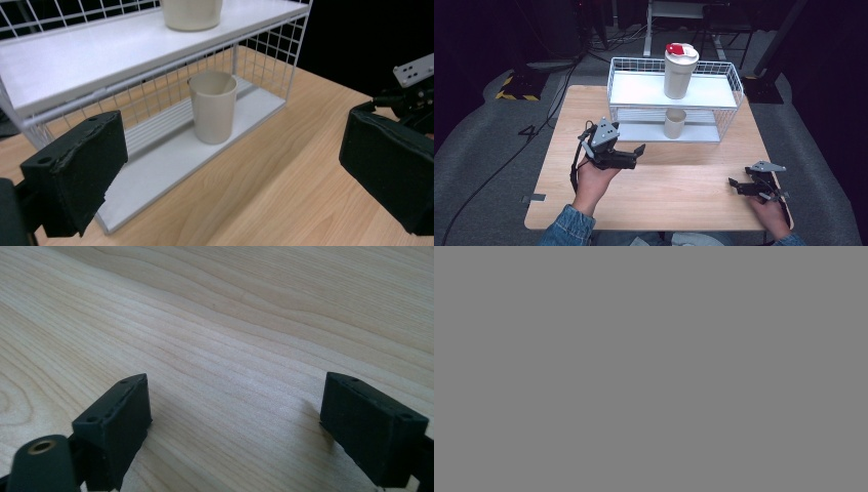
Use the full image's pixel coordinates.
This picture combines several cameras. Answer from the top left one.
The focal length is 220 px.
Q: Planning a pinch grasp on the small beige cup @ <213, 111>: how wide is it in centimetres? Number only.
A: 6.1
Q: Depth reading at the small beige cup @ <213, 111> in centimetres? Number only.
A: 32.2
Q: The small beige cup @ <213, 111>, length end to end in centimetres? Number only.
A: 11.9
